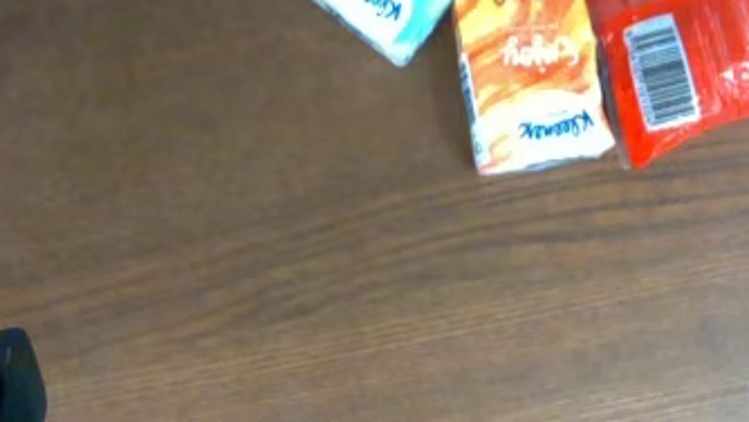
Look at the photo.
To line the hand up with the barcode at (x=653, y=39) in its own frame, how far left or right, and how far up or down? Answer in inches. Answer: Right by 4.0 in, then down by 1.2 in
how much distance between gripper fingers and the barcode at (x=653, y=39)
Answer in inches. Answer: 9.0 in
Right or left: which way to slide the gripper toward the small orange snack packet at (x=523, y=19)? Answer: Right
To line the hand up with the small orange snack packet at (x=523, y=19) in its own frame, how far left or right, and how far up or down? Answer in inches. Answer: Right by 1.9 in, then down by 1.0 in
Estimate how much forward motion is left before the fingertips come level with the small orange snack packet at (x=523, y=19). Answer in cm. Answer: 20.9 cm
